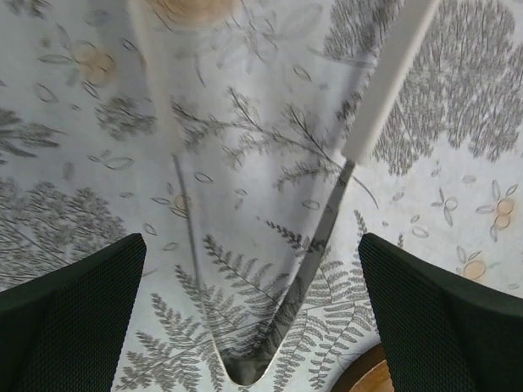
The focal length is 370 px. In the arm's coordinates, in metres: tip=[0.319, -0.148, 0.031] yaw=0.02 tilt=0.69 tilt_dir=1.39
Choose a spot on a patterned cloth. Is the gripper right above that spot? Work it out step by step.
Patterned cloth: at (36, 170)
Where the gripper would land: (246, 224)
Offset right in the picture ≈ -0.087 m
Offset up in the picture ≈ 0.027 m
Picture right, in the arm's axes = (cos(yaw), sin(yaw)) = (cos(0.02), sin(0.02)) = (1.000, 0.020)
Picture up, in the arm's axes = (-sin(yaw), cos(yaw)) = (-0.020, 1.000)
Move = offset right × picture right + offset up × picture up = -0.087 × (1.000, 0.020) + 0.027 × (-0.020, 1.000) = (-0.088, 0.025) m
Target = tip + move = (0.319, -0.148) + (-0.088, 0.025) = (0.231, -0.123) m
Distance to move = √((-0.088)² + 0.025²) = 0.091 m
Lined up (within 0.02 m)? 0.091 ≥ 0.02, so no
